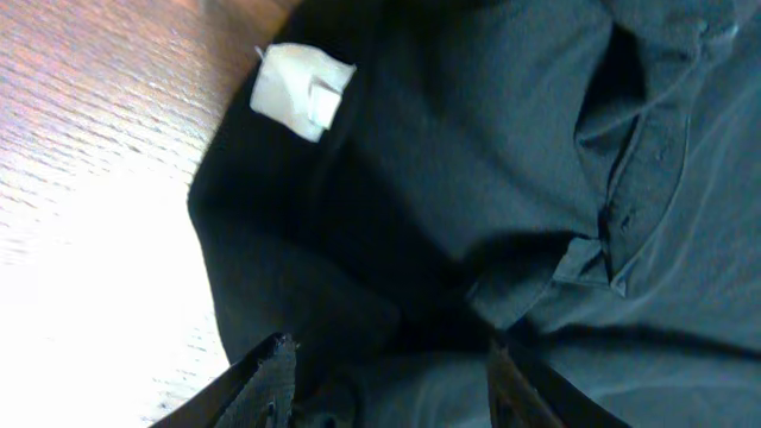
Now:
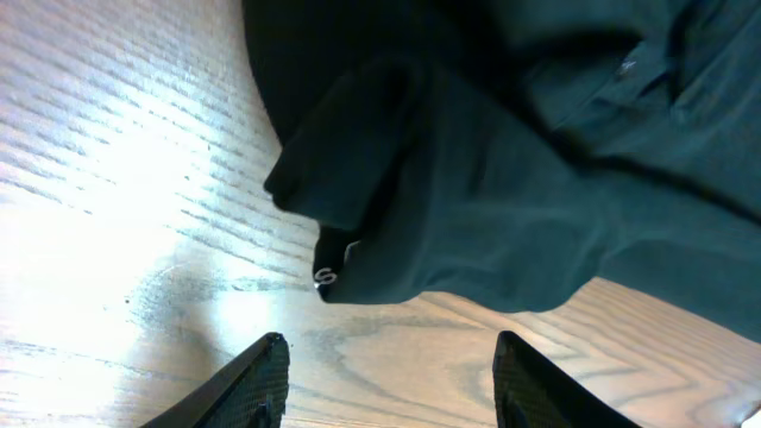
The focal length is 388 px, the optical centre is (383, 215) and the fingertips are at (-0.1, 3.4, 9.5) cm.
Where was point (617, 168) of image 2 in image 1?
[567, 338]
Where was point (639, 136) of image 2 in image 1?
[584, 309]
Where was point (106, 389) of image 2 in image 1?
out of view
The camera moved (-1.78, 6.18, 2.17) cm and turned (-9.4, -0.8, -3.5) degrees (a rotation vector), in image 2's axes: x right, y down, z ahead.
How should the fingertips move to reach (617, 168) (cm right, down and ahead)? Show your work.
Same point in image 1: (567, 338)
Lens distortion: small
Corrected for the turn = (567, 338) rotated by (9.4, 0.8, 3.5) degrees = (561, 282)
Disparity in y = 282 - 168 = 114 px
Pixels from centre = 282 - 215 = 67 px
Depth = (focal length * move down - pixels from centre * move ahead) / disparity = (388 * 6.18 - 67 * 2.17) / 114 = (2397.84 - 145.39) / 114 = 2252.45 / 114 = 19.8 cm
Right of the camera: about 12.1 cm
Down from the camera: about -2.4 cm
From the fingertips = (right, down, depth) - fingertips = (12.1, -2.4, 19.8) - (-0.1, 3.4, 9.5) = (12.2, -5.8, 10.3) cm
If I closed now, would that point be between the fingertips? no
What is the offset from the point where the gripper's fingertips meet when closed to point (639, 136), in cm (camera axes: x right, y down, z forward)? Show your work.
Same point in image 1: (584, 309)
Lens distortion: small
Corrected for the turn = (584, 309) rotated by (9.4, 0.8, 3.5) degrees = (581, 256)
Disparity in y = 256 - 136 = 120 px
Pixels from centre = 256 - 215 = 41 px
Depth = (focal length * move down - pixels from centre * move ahead) / disparity = (388 * 6.18 - 41 * 2.17) / 120 = (2397.84 - 88.97) / 120 = 2308.87 / 120 = 19.2 cm
Right of the camera: about 12.8 cm
Down from the camera: about -4.0 cm
From the fingertips = (right, down, depth) - fingertips = (12.8, -4.0, 19.2) - (-0.1, 3.4, 9.5) = (12.9, -7.4, 9.7) cm
If I closed now, would that point be between the fingertips? no
